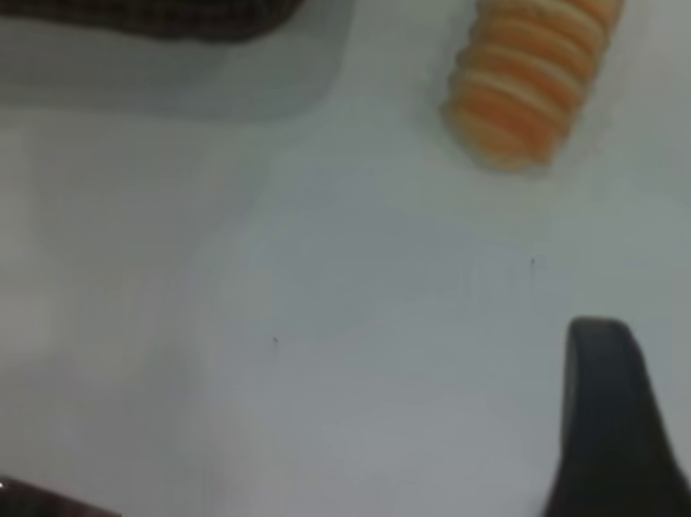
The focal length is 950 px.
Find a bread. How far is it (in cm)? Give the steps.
Pixel: (549, 13)
Edges: (480, 3), (604, 52)
Size in the image = √((604 − 480)² + (52 − 3)²) = 133 px
Real size ≈ 6.1 cm
Depth = focal length × real size / size in the image = 950 × 6.1 / 133 = 43.6 cm
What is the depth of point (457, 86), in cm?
42.5
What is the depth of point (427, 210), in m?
0.435
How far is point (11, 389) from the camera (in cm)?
40.9
